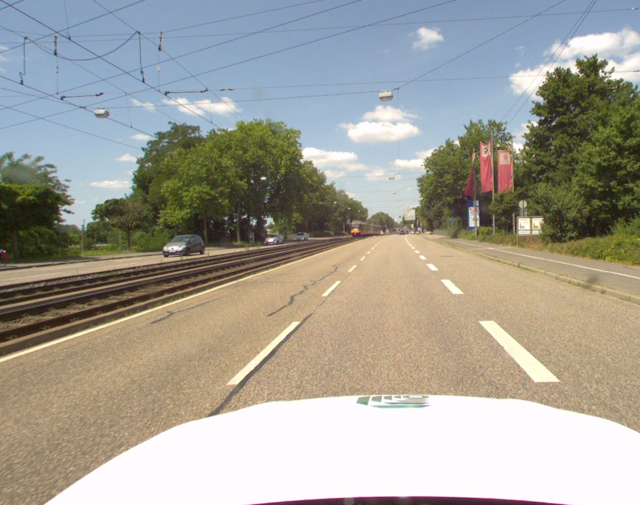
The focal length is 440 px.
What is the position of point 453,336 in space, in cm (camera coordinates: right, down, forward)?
(188, 116, 602)

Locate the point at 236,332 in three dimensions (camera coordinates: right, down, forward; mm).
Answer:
(-1179, 1156, 6953)

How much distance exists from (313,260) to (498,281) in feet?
40.9

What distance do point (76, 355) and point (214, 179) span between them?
4719 cm

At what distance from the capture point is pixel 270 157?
62.7m

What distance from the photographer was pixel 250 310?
875 cm

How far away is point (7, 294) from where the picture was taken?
536 inches

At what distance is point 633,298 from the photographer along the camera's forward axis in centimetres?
806

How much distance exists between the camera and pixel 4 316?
31.6 feet

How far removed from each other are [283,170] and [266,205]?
1148cm

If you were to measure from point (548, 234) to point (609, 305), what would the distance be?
52.4 feet

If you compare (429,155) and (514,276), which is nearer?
(514,276)

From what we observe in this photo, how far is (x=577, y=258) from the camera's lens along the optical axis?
53.1ft

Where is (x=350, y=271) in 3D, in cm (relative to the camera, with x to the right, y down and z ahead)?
(121, 67, 1598)

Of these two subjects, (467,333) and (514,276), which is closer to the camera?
(467,333)

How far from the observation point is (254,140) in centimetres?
6248

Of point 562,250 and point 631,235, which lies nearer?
point 631,235

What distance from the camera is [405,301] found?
9.01 meters

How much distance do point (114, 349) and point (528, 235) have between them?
25.4m

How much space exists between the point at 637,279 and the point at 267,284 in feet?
31.8

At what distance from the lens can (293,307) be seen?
29.7ft

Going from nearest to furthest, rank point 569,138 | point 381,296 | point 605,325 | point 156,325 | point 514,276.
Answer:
point 605,325, point 156,325, point 381,296, point 514,276, point 569,138

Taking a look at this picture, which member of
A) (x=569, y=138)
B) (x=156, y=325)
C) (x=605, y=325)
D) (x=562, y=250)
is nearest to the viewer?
(x=605, y=325)
